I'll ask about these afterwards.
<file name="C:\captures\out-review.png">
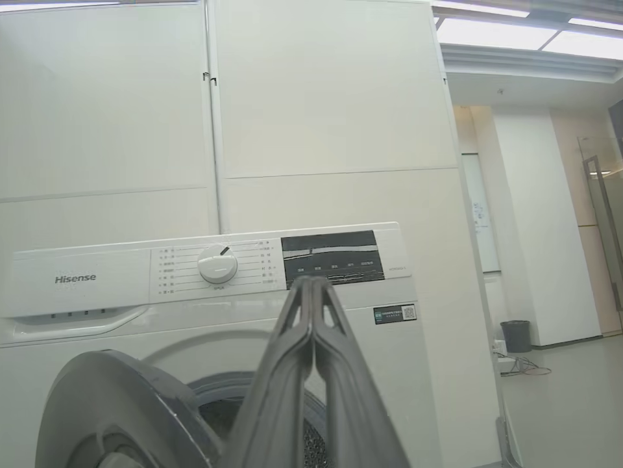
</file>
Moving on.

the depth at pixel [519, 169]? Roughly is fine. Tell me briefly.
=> Approximately 331 centimetres.
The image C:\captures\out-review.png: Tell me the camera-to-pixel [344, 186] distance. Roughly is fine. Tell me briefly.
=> It's 119 centimetres away.
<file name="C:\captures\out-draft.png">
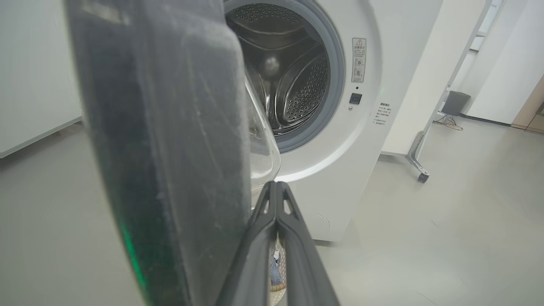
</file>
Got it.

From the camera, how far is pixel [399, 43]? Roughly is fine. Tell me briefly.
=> That's 38 centimetres.
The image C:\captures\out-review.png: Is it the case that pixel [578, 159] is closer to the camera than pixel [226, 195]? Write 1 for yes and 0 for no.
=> 0
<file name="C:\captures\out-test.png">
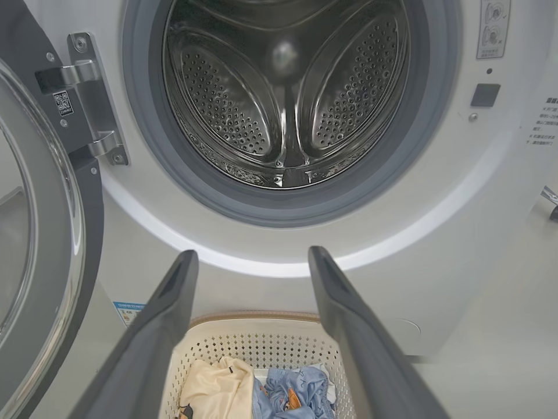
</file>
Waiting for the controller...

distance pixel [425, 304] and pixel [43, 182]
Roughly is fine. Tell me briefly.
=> 49 centimetres or so.
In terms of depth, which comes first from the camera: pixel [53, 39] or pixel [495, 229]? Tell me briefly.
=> Pixel [53, 39], it seems.
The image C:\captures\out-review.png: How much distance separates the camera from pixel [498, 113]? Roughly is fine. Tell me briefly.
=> I'd say 340 centimetres.
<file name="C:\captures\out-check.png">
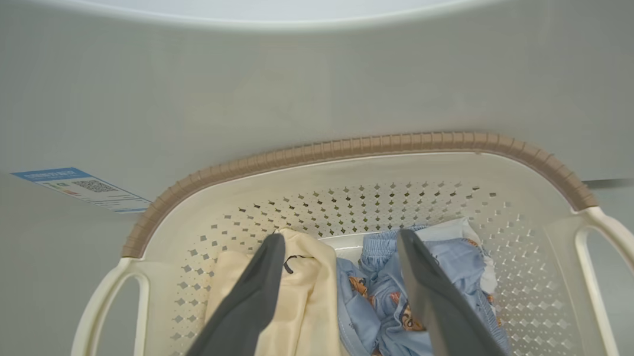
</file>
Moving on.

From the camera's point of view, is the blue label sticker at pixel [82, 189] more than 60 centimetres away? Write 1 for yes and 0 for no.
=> 0
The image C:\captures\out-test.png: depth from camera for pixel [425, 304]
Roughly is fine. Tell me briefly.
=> That's 45 centimetres.
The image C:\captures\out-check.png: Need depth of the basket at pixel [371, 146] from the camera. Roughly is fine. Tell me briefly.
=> 19 centimetres.
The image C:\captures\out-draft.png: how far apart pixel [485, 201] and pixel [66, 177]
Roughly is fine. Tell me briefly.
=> Close to 191 centimetres.
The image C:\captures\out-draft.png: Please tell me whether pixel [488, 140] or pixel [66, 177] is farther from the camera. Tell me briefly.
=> The more distant is pixel [488, 140].
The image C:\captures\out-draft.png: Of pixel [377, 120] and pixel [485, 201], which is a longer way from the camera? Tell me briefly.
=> That's pixel [485, 201].
